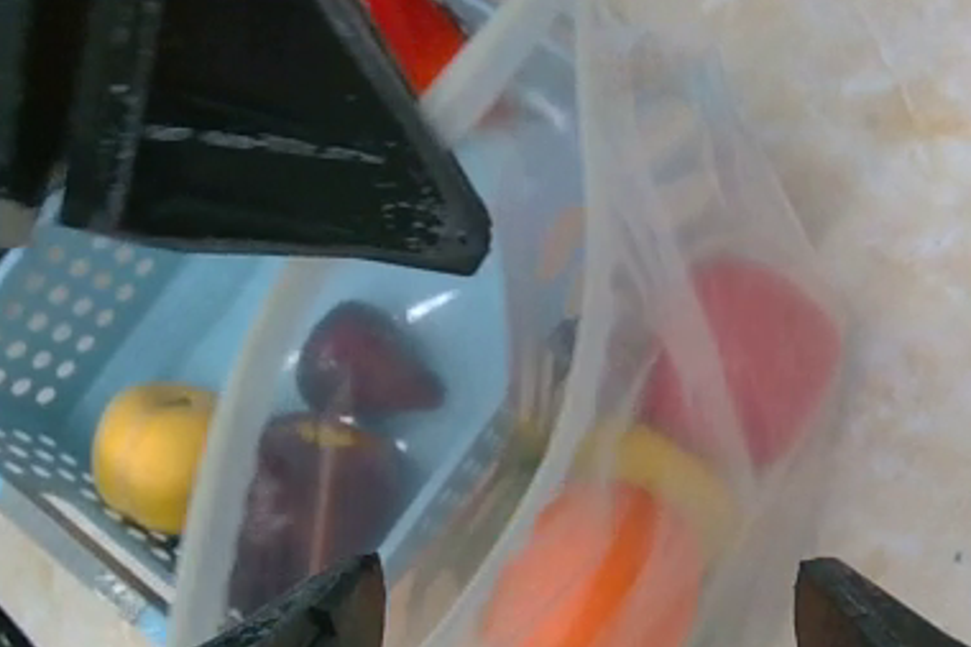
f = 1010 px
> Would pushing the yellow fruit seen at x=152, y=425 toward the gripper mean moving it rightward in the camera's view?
yes
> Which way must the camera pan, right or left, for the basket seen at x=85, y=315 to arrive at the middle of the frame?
left
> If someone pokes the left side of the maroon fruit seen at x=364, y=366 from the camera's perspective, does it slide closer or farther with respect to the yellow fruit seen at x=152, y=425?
farther
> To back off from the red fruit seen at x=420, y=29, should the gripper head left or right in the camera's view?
right
